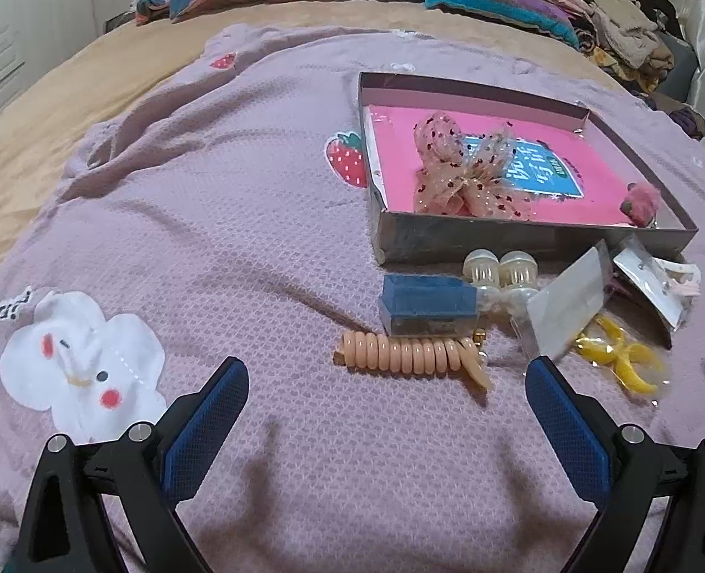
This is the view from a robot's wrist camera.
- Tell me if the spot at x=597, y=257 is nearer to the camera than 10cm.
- no
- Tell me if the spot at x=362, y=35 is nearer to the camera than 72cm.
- yes
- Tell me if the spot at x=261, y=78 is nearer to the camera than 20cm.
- no
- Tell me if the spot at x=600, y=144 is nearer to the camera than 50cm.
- yes
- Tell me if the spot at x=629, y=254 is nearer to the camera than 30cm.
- yes
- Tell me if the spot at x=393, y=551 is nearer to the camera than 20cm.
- yes
